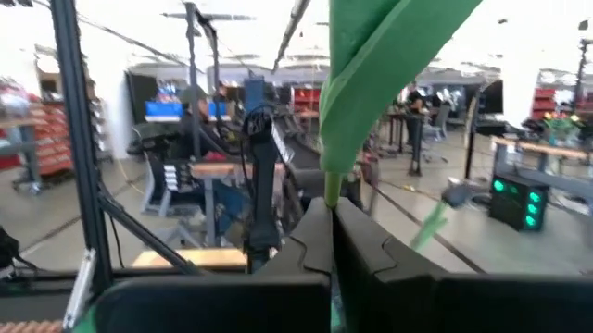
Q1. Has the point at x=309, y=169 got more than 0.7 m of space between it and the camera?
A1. no

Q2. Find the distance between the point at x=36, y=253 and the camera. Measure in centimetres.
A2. 260.2 cm

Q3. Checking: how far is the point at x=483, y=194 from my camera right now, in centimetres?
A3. 370.0 cm

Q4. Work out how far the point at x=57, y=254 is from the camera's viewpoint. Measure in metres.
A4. 2.598 m

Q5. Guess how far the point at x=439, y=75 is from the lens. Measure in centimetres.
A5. 490.0 cm

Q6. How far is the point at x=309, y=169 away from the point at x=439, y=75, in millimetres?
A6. 5291 mm

